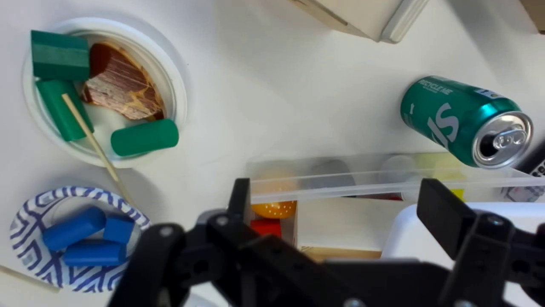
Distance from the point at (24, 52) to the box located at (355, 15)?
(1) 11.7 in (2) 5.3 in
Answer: (1) 11.7 in
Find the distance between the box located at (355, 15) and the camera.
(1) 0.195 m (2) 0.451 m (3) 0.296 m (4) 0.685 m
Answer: (1) 0.195 m
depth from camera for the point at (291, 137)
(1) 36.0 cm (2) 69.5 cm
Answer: (1) 36.0 cm
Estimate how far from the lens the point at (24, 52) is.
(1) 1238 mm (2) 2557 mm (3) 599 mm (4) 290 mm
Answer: (4) 290 mm
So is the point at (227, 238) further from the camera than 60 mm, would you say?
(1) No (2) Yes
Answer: (2) Yes
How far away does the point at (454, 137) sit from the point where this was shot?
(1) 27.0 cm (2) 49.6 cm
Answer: (1) 27.0 cm
